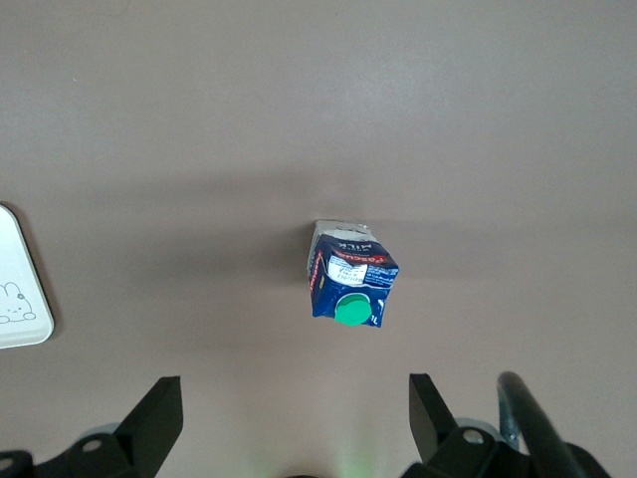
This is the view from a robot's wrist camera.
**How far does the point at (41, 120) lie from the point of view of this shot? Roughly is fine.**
About 50 cm from the camera.

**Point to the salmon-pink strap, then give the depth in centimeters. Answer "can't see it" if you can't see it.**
can't see it

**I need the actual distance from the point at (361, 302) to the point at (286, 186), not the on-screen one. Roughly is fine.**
The distance is about 24 cm.

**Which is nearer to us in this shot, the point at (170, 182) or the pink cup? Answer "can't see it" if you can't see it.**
can't see it

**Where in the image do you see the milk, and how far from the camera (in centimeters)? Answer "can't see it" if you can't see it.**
(350, 274), 35 cm

